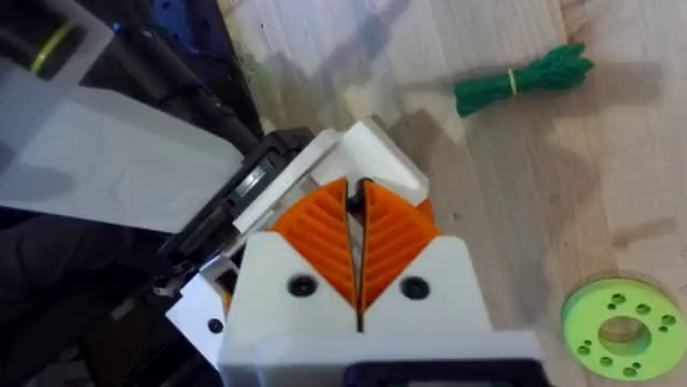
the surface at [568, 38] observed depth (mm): 309
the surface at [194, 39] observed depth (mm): 398
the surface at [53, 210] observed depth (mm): 159
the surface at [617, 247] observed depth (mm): 335
